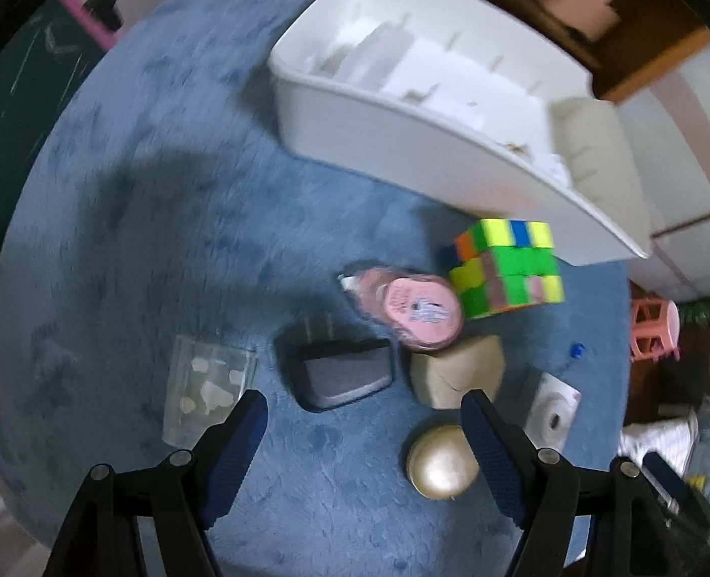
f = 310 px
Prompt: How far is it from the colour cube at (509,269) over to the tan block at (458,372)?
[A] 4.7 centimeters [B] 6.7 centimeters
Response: B

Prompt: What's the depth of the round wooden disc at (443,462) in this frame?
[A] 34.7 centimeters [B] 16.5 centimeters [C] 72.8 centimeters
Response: B

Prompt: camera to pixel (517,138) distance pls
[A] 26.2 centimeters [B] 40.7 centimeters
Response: A

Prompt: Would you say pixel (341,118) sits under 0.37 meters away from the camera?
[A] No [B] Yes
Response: B

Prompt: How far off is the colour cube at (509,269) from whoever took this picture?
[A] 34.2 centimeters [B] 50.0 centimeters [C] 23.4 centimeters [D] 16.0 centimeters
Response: D

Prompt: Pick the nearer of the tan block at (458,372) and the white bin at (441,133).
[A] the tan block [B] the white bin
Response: B

